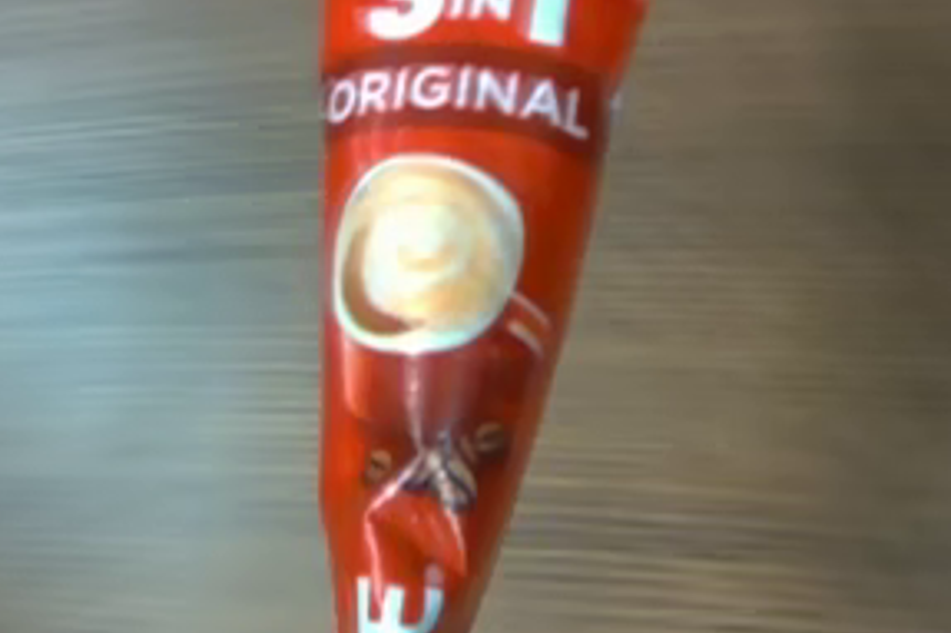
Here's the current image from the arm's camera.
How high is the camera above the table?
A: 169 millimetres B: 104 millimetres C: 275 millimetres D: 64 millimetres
A: 169 millimetres

